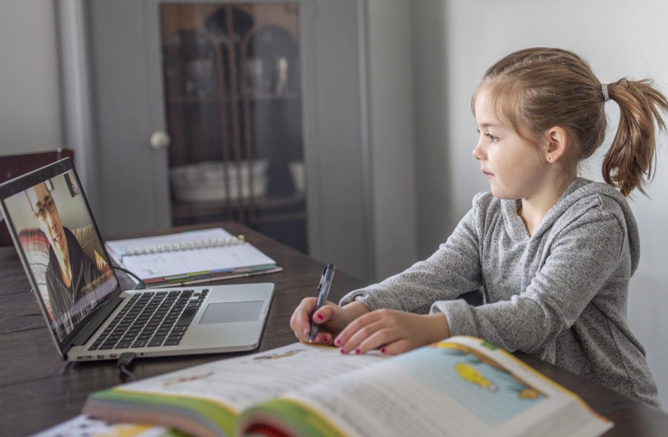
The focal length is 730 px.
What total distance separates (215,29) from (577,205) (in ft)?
6.49

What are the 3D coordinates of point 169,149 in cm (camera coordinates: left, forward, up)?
(63, 279, 26)

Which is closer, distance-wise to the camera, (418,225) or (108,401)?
(108,401)

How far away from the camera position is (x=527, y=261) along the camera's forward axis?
1175 mm

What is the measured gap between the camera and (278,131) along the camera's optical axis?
2.94 meters

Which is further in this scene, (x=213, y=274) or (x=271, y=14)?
(x=271, y=14)

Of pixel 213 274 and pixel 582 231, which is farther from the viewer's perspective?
pixel 213 274

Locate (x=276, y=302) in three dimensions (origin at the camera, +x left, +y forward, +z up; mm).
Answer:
(97, 1232, -141)

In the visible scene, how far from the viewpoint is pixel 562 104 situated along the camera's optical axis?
1.17 meters

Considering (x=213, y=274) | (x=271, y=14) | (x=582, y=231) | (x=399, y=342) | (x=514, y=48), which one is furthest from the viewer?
(x=271, y=14)

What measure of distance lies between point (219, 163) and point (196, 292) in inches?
66.0

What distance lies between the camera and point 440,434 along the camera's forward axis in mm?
629

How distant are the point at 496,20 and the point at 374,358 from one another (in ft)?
6.28

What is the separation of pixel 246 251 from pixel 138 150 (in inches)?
51.7

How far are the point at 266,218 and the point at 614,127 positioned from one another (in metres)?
1.50

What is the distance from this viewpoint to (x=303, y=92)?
9.63ft

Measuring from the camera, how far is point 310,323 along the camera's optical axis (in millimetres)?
1016

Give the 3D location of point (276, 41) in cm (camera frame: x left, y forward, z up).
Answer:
(23, 288, 70)

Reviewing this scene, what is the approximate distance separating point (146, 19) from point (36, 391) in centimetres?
205

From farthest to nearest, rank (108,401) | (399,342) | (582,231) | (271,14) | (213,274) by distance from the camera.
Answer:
(271,14)
(213,274)
(582,231)
(399,342)
(108,401)

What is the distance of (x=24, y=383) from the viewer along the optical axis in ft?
2.99

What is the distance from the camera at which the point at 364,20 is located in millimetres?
2943

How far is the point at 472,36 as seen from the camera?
2.64 metres
